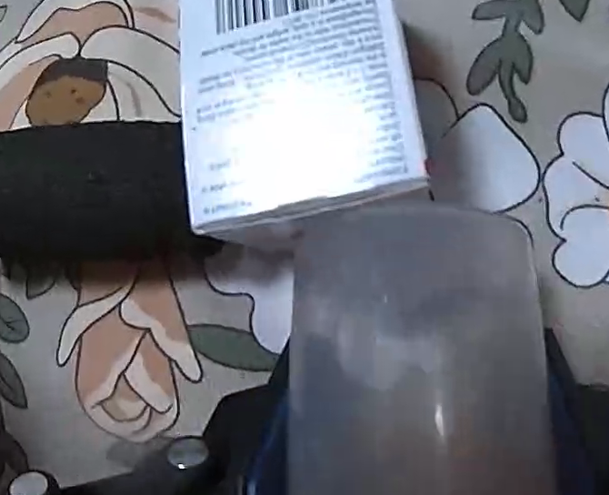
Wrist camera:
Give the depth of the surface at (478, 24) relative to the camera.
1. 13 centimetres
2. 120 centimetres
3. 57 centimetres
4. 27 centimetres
1. 13 centimetres
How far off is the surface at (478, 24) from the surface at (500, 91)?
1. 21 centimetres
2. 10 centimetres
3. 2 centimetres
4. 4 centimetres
3. 2 centimetres
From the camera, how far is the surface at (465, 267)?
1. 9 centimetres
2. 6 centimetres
1. 9 centimetres
